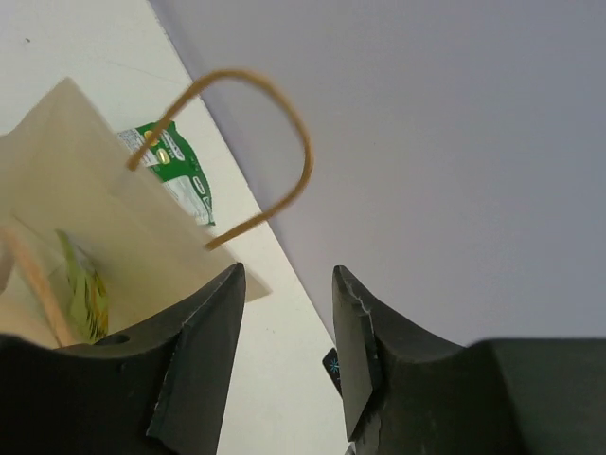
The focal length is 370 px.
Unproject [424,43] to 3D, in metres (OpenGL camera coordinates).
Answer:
(0.108, 0.170, -0.328)

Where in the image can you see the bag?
(76, 190)

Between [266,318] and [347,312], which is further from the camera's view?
[266,318]

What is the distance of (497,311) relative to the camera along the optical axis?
38.7 cm

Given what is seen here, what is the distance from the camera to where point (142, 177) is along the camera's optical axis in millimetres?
190

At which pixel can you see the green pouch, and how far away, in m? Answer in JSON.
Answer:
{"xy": [175, 171], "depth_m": 0.395}

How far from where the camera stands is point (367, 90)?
14.74 inches

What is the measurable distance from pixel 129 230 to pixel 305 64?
277 mm

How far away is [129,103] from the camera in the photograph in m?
0.420

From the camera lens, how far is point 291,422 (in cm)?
44.4

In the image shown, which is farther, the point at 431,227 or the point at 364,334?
the point at 431,227

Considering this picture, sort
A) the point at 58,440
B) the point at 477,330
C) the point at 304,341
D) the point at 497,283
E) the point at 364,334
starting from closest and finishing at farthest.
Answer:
1. the point at 58,440
2. the point at 364,334
3. the point at 497,283
4. the point at 477,330
5. the point at 304,341

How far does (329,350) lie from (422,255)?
0.203 metres

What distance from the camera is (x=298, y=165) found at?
0.461 metres

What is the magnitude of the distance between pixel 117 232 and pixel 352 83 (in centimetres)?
27.2

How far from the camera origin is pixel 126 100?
1.373ft

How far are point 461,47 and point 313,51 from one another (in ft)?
0.493

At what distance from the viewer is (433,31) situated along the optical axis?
32.1 centimetres

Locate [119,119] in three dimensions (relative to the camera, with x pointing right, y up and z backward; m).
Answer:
(-0.202, 0.125, -0.406)
